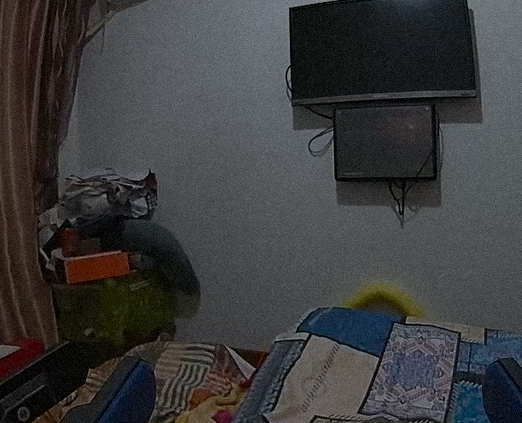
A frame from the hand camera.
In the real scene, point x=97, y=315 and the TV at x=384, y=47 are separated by 1.6 meters, point to point.
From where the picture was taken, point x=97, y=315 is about 1.7 meters away.
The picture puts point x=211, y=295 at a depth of 2.0 meters.
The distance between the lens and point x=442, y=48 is 1.4 meters.
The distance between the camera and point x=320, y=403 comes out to 0.8 meters.
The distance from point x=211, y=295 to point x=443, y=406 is 1.4 meters.
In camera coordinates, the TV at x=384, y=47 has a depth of 1.5 meters.
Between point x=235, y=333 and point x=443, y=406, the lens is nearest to point x=443, y=406.
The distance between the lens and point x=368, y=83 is 1.6 meters.
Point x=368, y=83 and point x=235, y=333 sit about 1.3 meters from each other.
